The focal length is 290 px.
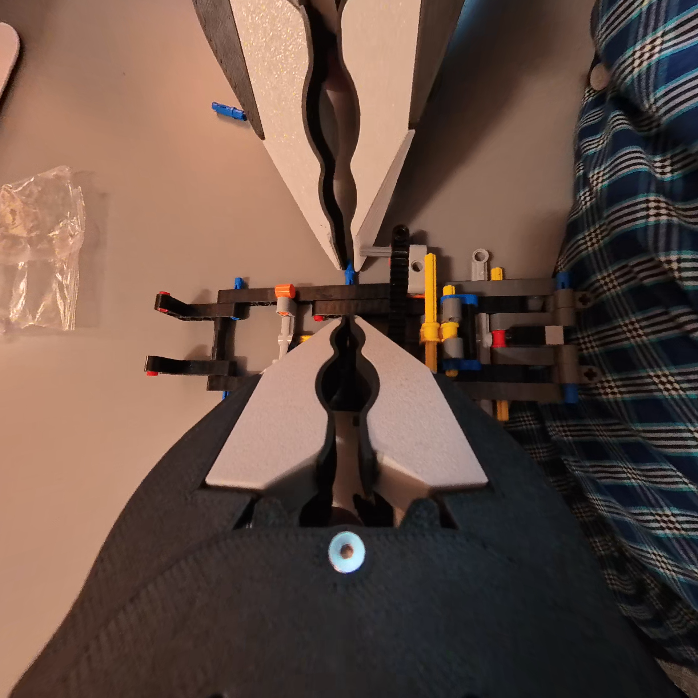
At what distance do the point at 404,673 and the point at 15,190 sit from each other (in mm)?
337

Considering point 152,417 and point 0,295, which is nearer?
point 152,417

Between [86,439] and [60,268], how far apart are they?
4.51 inches

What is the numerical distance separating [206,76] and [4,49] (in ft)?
0.59

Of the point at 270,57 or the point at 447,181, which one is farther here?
the point at 447,181

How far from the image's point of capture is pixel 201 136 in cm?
19.0

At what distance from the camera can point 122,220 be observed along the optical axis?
0.629ft

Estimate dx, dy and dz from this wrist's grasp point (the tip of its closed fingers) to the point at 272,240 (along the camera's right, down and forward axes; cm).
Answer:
(-4.5, -4.8, 2.1)

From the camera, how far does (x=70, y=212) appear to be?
0.20 m

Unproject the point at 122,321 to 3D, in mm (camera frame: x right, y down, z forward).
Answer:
(-140, -17, 182)

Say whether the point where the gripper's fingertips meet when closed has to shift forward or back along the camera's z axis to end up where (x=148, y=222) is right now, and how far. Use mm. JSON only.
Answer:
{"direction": "forward", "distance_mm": 37}

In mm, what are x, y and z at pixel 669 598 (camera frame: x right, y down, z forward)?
(173, 134, 158)

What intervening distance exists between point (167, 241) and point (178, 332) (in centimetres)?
5.9

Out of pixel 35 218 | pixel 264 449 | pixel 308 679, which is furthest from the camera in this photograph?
pixel 35 218

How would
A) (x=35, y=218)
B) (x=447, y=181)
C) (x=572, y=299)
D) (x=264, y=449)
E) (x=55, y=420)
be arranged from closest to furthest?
(x=264, y=449) → (x=572, y=299) → (x=447, y=181) → (x=55, y=420) → (x=35, y=218)

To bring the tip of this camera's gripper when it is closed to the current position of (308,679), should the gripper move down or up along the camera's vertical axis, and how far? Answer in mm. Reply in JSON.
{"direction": "down", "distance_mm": 58}

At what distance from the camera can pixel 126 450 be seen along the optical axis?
0.17 meters

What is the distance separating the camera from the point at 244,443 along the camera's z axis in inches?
2.86

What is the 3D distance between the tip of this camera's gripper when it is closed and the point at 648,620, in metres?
0.24

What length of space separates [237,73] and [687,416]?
0.645 ft

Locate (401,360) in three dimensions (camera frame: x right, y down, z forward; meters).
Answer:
(0.018, 0.004, 0.101)

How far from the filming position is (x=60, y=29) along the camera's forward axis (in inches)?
8.85

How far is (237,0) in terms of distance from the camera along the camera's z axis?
0.10 m

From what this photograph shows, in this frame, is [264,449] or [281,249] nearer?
[264,449]

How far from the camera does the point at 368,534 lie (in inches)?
2.02

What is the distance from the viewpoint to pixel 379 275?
159 millimetres

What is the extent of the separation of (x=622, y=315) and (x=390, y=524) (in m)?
0.13
